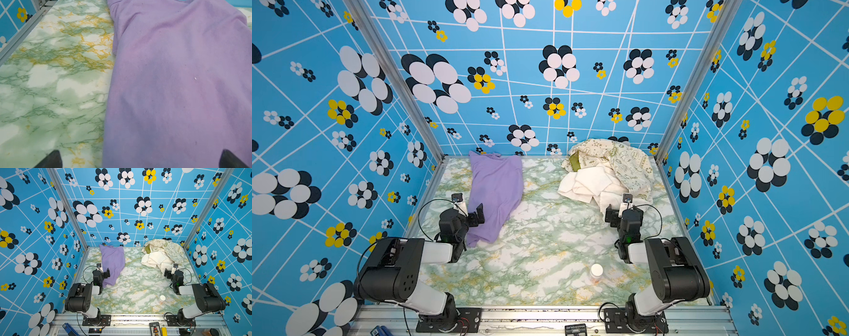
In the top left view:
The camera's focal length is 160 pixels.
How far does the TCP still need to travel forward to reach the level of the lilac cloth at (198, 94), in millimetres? 96 mm
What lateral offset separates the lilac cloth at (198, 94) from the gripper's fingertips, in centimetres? Right 7.3 cm
